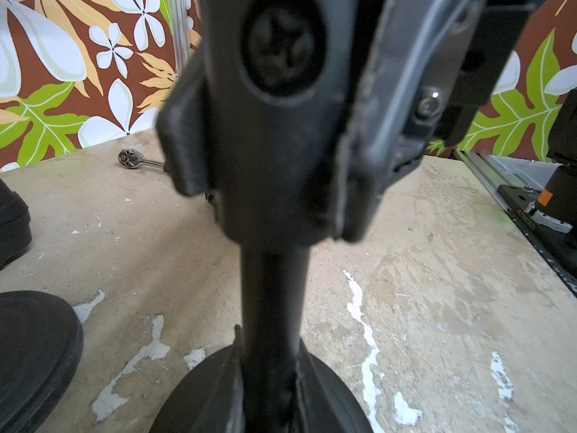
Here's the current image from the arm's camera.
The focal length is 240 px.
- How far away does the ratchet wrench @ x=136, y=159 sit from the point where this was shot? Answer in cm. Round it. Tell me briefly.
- 37 cm.
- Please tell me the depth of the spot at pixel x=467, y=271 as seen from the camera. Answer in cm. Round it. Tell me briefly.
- Roughly 25 cm from the viewpoint.
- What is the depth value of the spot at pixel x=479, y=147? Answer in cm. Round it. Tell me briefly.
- Its depth is about 58 cm.
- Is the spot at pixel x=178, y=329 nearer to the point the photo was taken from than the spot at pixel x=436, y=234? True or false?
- True
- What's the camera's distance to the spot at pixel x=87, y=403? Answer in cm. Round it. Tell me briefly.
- Roughly 13 cm.
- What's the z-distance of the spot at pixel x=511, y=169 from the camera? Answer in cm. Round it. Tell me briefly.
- The depth is 51 cm.
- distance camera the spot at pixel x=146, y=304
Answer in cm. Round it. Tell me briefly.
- The camera is 18 cm from the spot at pixel x=146, y=304.
